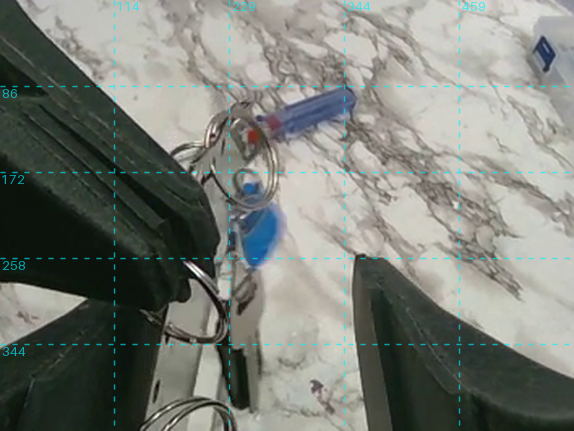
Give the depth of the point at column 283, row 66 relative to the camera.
around 59.6 centimeters
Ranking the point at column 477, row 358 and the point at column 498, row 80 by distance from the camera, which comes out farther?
the point at column 498, row 80
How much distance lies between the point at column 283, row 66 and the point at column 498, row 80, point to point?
around 21.2 centimeters
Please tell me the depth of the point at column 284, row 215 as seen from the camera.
around 49.7 centimeters
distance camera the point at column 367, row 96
around 58.4 centimeters
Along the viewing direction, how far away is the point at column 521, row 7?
around 69.4 centimeters
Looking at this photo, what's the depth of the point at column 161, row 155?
around 9.6 centimeters
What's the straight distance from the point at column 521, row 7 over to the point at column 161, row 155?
around 69.6 centimeters
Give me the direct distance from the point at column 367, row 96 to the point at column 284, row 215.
around 15.9 centimeters
